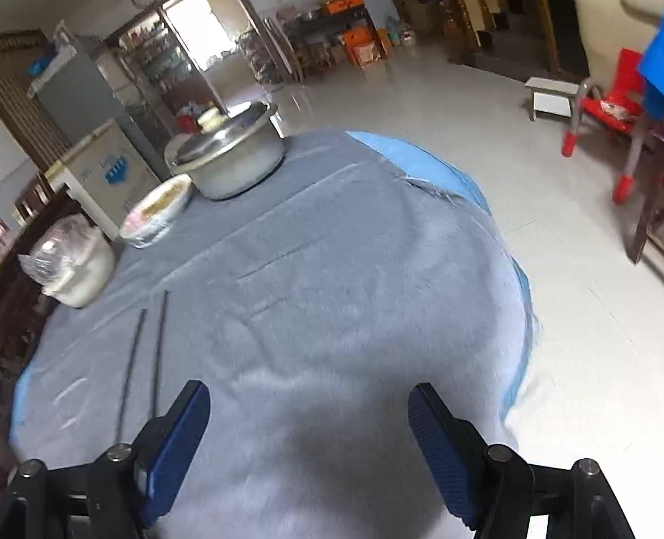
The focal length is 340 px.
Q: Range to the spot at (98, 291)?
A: 0.538 m.
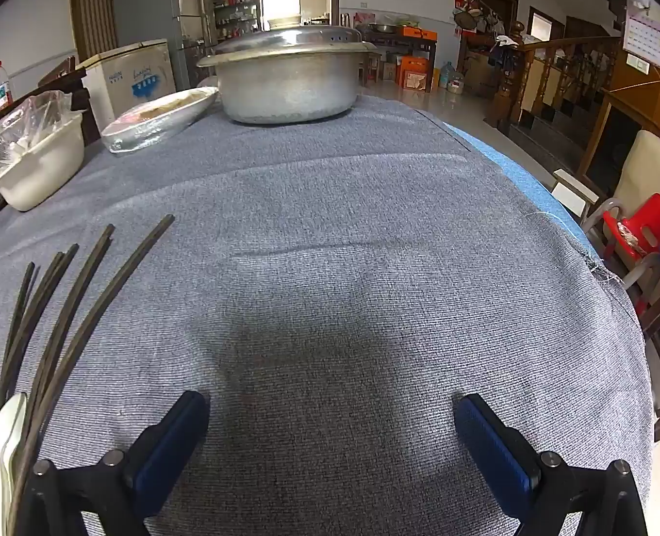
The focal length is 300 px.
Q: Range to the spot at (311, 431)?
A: 0.100 m.
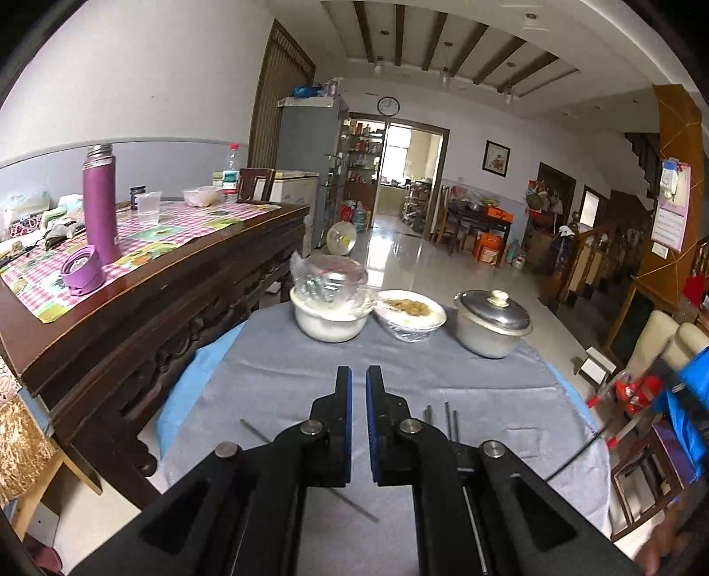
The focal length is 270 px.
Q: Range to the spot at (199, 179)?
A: 1.547 m.
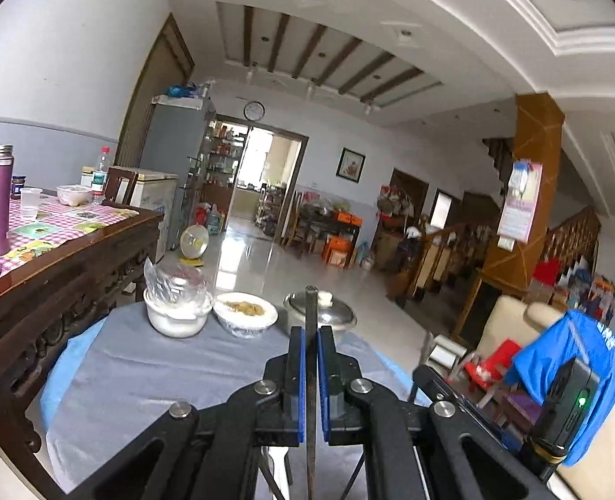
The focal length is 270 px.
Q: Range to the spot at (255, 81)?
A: 3.891 m.
